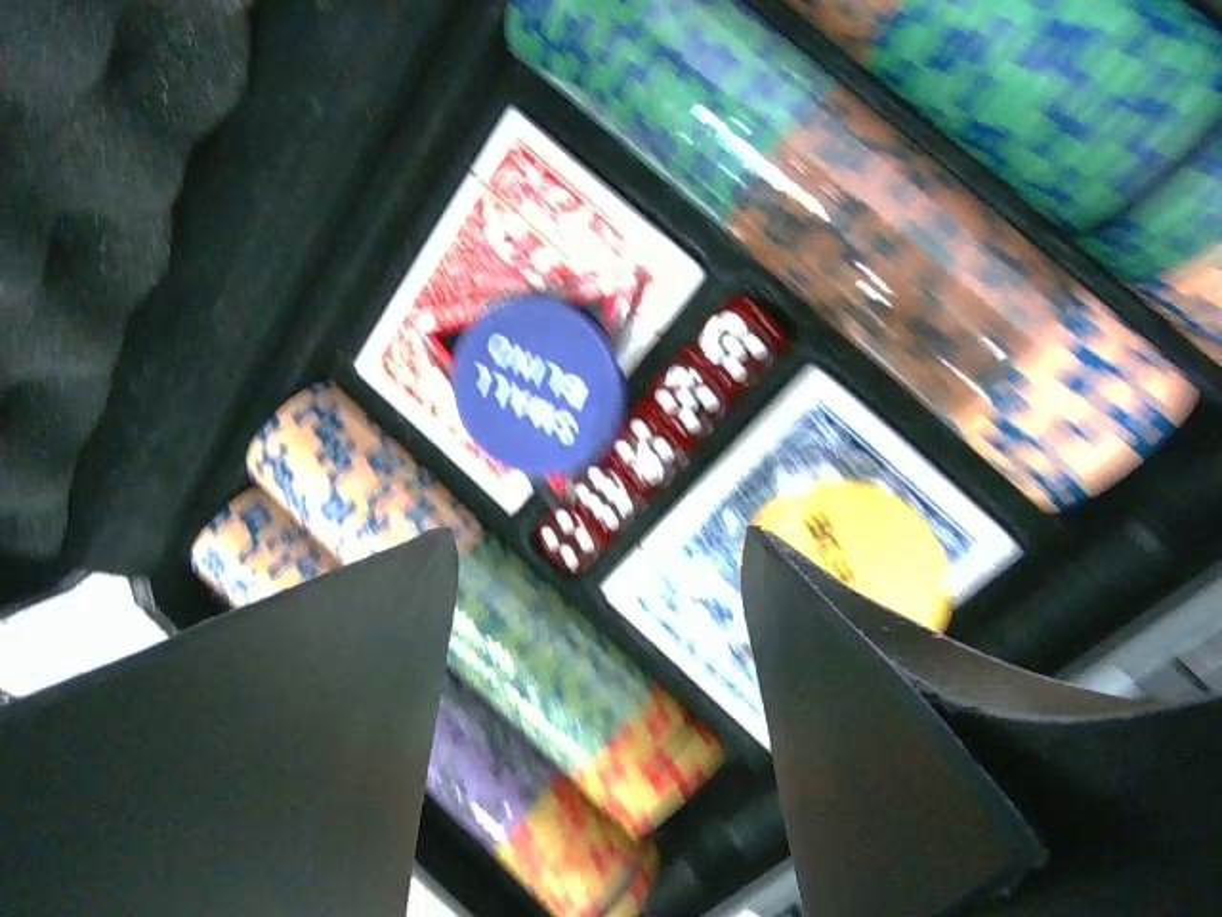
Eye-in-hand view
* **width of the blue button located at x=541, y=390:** 4.8 centimeters
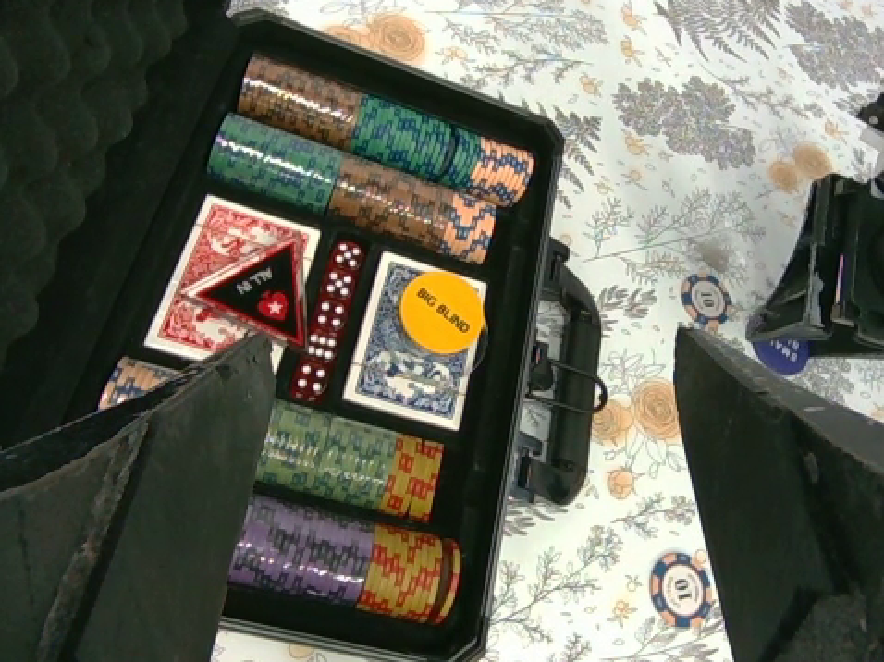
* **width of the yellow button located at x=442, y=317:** 4.8 centimeters
